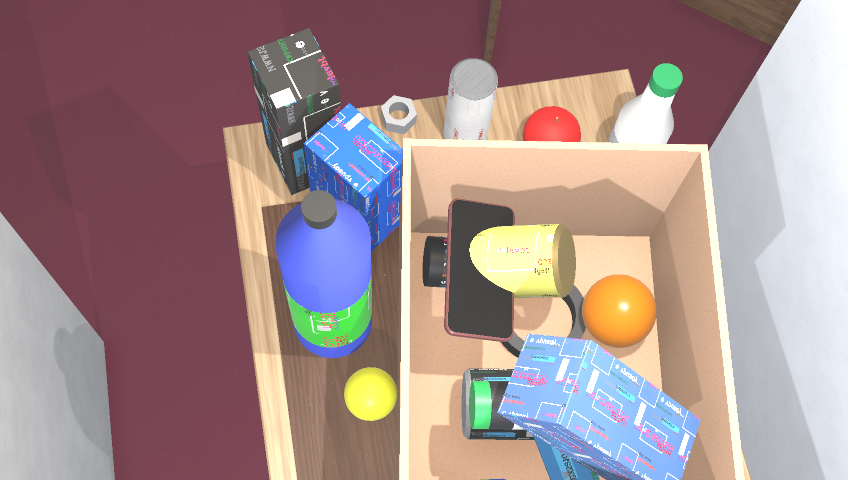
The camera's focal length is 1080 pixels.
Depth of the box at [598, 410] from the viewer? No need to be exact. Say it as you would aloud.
Ninety-two centimetres

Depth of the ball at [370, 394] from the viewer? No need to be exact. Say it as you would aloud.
One hundred twelve centimetres

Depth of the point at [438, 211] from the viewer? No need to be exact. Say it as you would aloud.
One hundred nineteen centimetres

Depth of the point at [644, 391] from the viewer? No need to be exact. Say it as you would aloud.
Ninety-six centimetres

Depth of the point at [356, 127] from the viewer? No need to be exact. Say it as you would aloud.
One hundred twelve centimetres

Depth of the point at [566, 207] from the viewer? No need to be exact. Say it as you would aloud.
One hundred eighteen centimetres

